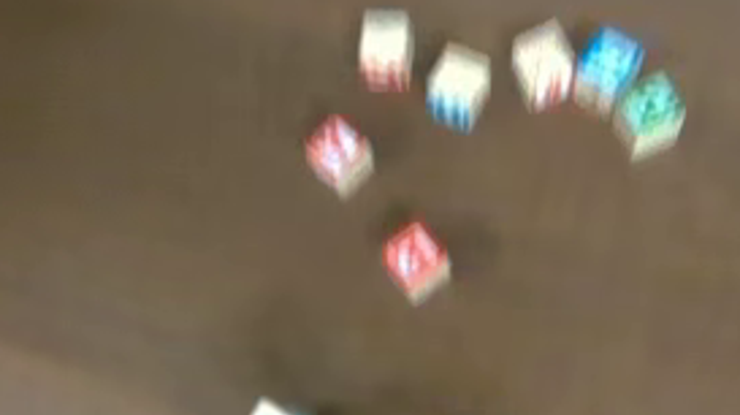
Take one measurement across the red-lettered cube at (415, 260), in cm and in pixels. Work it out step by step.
Real span: about 4.0 cm
Edge pixels: (396, 237), (438, 287)
Span in the image = sqrt((438 - 396)^2 + (287 - 237)^2) = 65 px
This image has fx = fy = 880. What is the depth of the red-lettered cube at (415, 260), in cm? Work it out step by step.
Depth = focal length * real span / span in the image = 880 * 4.0 / 65 = 54.2 cm
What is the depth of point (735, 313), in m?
0.506
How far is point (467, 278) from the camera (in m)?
0.551
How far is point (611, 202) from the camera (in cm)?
54.7
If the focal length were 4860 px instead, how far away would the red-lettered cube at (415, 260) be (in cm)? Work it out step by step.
Depth = focal length * real span / span in the image = 4860 * 4.0 / 65 = 299.1 cm
